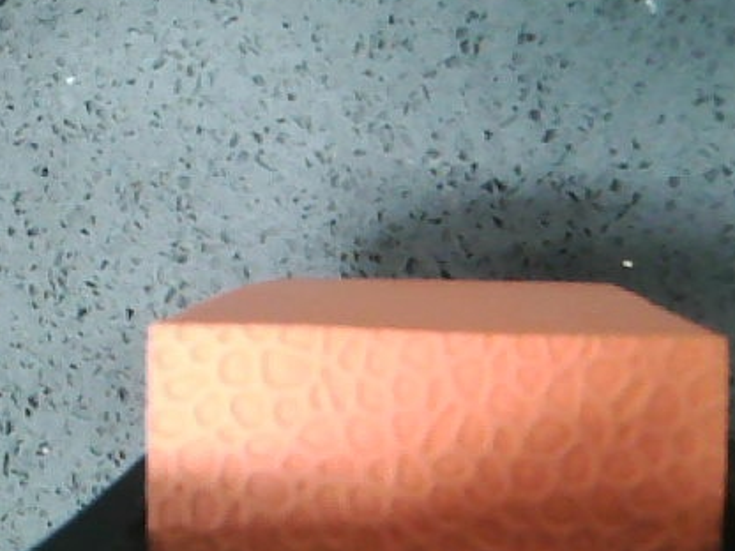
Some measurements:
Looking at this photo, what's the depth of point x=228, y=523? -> Close to 88 millimeters.
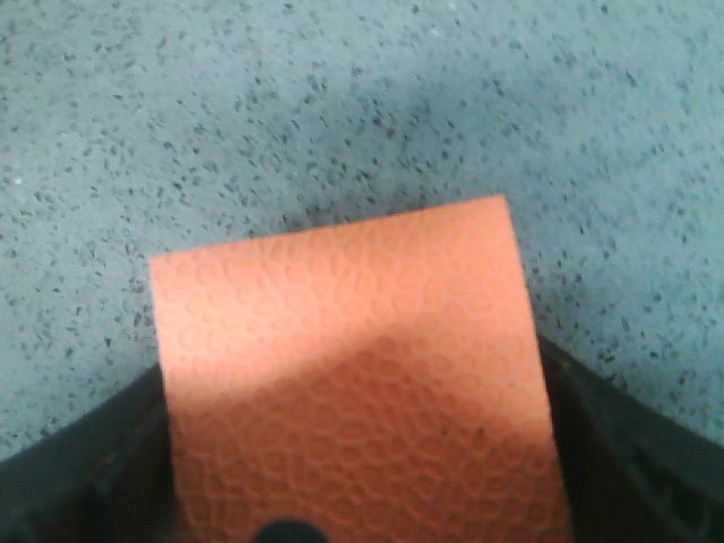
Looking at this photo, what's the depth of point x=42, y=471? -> Close to 68 millimeters.
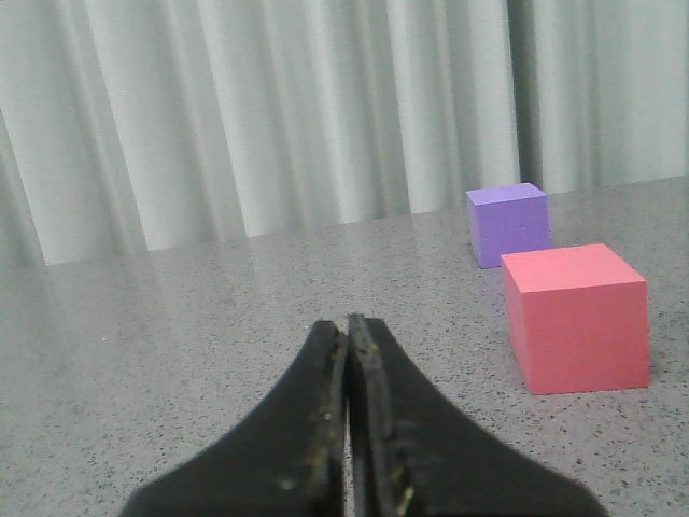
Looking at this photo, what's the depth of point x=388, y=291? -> Close to 463 millimeters.
